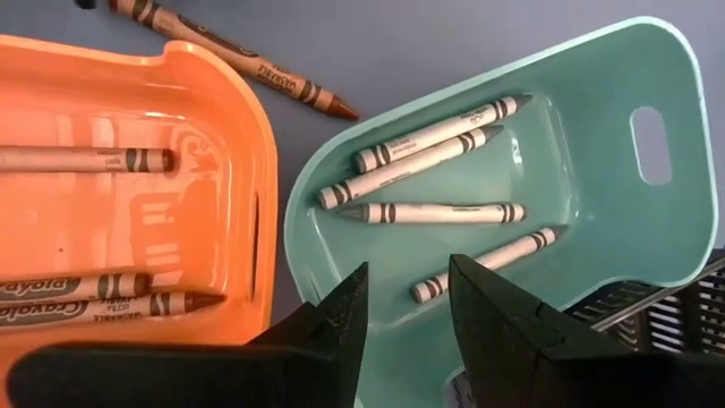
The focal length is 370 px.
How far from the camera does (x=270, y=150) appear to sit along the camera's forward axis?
0.292ft

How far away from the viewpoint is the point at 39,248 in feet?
0.41

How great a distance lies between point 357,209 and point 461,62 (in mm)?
83

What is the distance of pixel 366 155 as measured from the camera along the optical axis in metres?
0.14

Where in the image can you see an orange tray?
(244, 149)

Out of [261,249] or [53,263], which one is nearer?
[261,249]

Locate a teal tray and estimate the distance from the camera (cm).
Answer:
(589,103), 16.7 cm

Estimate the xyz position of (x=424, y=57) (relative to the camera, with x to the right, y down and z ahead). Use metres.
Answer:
(0.026, -0.066, 0.161)

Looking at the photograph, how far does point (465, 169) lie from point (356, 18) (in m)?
0.08

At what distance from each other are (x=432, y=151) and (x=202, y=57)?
9.8 cm

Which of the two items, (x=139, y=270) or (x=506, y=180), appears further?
(x=506, y=180)

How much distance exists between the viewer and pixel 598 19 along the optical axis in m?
0.19

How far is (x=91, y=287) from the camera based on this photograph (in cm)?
12.6

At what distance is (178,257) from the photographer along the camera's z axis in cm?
13.9

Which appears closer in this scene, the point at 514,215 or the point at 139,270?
the point at 139,270

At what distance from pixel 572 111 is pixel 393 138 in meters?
0.09

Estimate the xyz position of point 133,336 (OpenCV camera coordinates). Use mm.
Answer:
(-86, 48, 134)

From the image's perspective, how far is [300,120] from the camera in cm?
14.9

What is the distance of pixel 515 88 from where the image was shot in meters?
0.17
